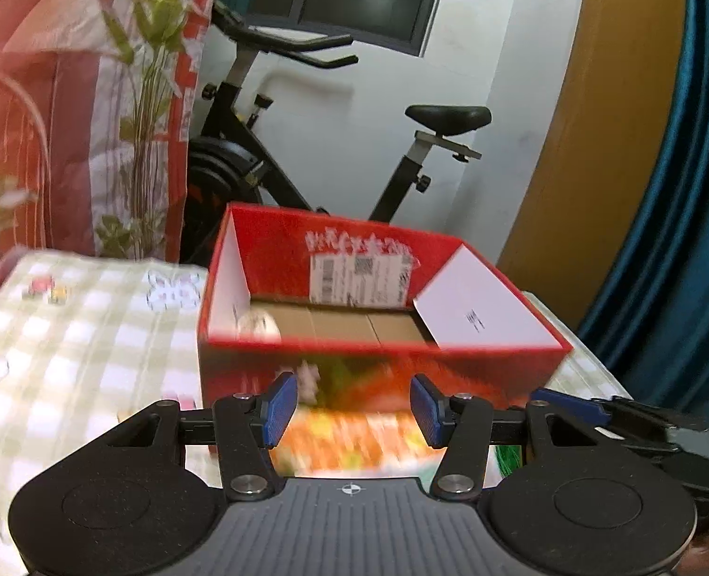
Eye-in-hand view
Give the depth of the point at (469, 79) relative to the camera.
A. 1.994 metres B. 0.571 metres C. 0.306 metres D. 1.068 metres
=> D
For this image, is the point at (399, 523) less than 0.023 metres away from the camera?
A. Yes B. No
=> B
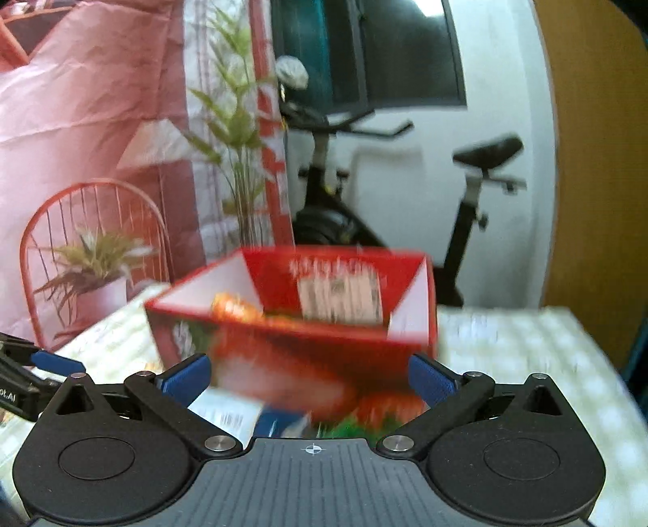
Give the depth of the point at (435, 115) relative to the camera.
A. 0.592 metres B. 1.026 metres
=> B
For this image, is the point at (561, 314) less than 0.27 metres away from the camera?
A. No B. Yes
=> A
